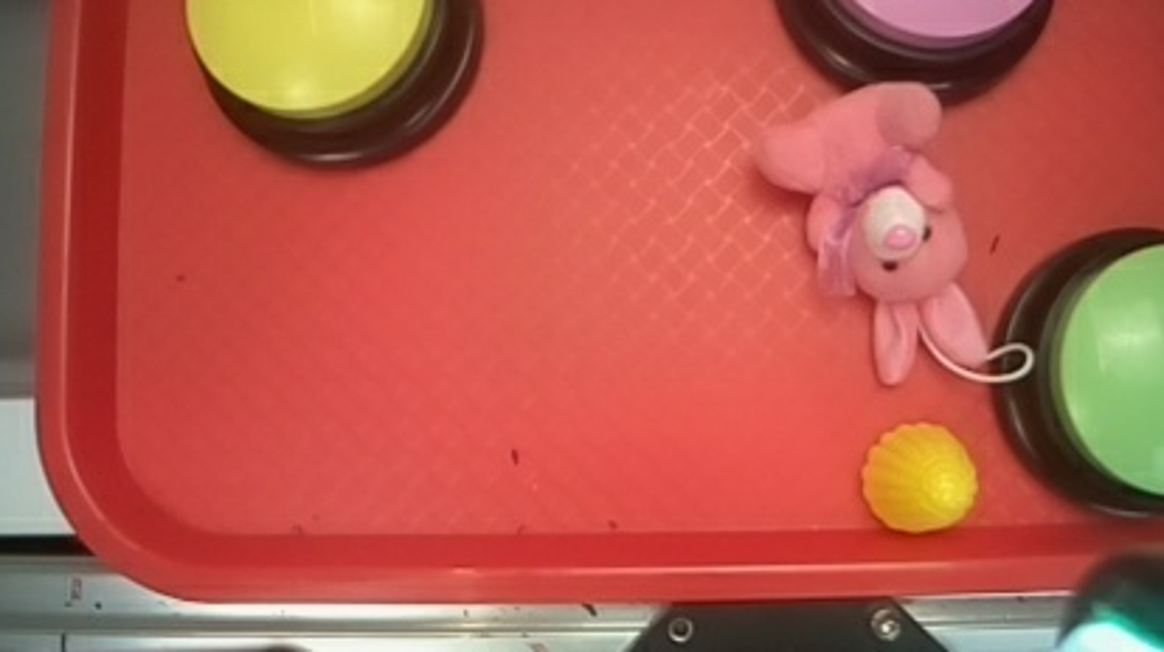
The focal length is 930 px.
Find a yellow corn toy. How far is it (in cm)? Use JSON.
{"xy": [915, 479], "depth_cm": 29.5}
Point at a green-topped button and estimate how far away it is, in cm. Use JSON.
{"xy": [1159, 369], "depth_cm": 27.8}
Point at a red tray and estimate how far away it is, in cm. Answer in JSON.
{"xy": [709, 563], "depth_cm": 29.6}
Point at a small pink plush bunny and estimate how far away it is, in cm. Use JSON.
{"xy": [884, 226], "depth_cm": 28.3}
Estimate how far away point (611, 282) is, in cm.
31.7
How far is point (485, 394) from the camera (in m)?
0.315
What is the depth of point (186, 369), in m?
0.314
